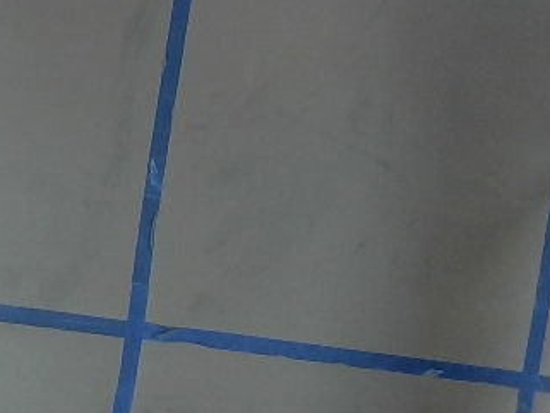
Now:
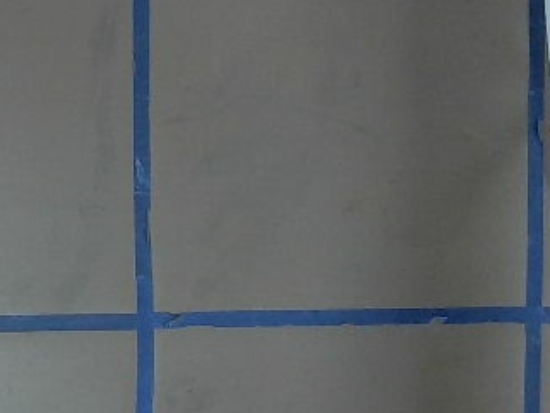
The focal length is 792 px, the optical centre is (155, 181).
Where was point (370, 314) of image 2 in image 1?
[366, 357]
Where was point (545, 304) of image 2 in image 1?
[542, 372]
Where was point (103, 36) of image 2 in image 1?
[138, 27]
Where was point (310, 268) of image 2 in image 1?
[313, 300]
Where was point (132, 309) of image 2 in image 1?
[123, 315]
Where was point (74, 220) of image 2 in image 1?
[78, 213]
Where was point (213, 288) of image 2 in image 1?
[210, 306]
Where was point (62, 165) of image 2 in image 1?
[74, 154]
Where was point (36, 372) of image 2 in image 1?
[13, 367]
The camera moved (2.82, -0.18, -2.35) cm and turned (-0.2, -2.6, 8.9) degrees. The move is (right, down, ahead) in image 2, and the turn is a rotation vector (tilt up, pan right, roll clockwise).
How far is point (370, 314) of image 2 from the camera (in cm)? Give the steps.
Match in image 1: (366, 357)
Lens distortion: small
Corrected for the turn = (366, 357) rotated by (0.2, 2.6, -8.9) degrees = (430, 319)
Parallax in x = 430 - 370 = 60 px
Pixels from centre = 430 - 155 = 275 px
Depth = (focal length * move right - pixels from centre * move ahead) / parallax = (792 * 2.82 - 275 * (-2.35)) / 60 = (2233.44 - (-646.25)) / 60 = 2879.69 / 60 = 48.0 cm
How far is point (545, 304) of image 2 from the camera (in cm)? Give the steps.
Match in image 1: (542, 372)
Lens distortion: small
Corrected for the turn = (542, 372) rotated by (0.2, 2.6, -8.9) degrees = (613, 307)
Parallax in x = 613 - 545 = 68 px
Pixels from centre = 613 - 155 = 458 px
Depth = (focal length * move right - pixels from centre * move ahead) / parallax = (792 * 2.82 - 458 * (-2.35)) / 68 = (2233.44 - (-1076.3)) / 68 = 3309.74 / 68 = 48.7 cm
